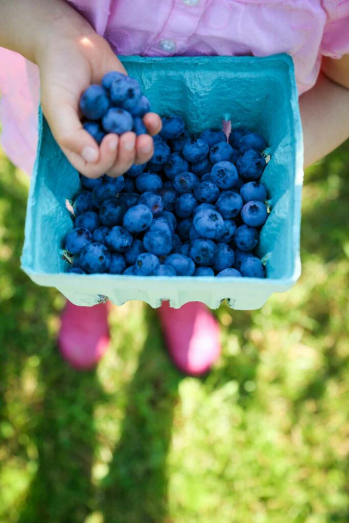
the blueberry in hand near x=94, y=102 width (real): 0.7 inches
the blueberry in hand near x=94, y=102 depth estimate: 13.9 inches
